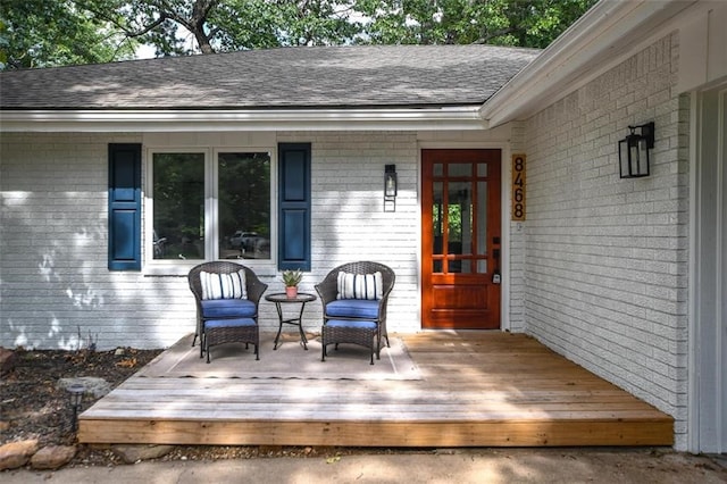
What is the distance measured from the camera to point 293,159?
18.0 feet

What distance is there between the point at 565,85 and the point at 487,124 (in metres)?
0.80

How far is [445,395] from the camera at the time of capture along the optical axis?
347 centimetres

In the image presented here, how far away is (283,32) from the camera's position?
14977mm

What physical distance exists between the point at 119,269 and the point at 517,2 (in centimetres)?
1332

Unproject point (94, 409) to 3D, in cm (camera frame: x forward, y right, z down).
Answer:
(316, -168, 105)

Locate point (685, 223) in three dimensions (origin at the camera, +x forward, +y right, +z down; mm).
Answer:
(3008, 1923, -112)

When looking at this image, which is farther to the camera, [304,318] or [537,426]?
[304,318]

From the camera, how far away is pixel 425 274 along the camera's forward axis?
5.66 meters

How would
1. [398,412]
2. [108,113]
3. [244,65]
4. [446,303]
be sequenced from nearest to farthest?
[398,412] → [108,113] → [446,303] → [244,65]

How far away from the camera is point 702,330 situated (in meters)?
2.98

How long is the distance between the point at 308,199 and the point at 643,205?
10.8 feet

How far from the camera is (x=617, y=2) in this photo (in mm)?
2498

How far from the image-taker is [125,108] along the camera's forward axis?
4.83 metres

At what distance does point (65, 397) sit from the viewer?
13.3 ft

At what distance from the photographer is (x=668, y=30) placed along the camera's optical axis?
10.0 feet

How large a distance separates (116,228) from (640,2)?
5135 mm

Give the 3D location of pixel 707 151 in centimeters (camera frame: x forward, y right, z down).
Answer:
(295, 201, -53)

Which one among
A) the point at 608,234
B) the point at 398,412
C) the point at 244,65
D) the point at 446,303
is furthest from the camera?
the point at 244,65

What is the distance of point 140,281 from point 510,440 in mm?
4214

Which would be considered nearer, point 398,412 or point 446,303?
point 398,412

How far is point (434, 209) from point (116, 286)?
3610 mm

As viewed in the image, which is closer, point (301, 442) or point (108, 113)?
point (301, 442)
